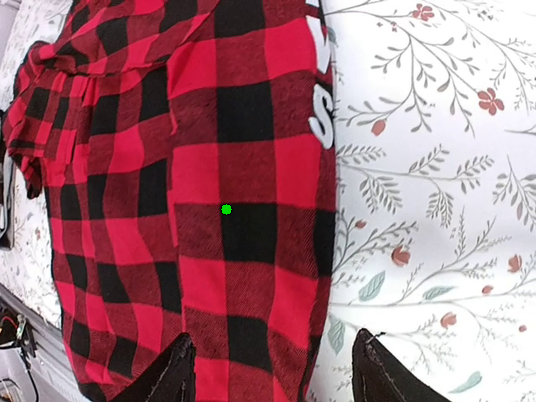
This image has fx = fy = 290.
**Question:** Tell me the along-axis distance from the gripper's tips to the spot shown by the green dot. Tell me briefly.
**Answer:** About 3.8 inches.

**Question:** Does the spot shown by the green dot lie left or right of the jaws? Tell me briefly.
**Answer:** Going by the photo, left.

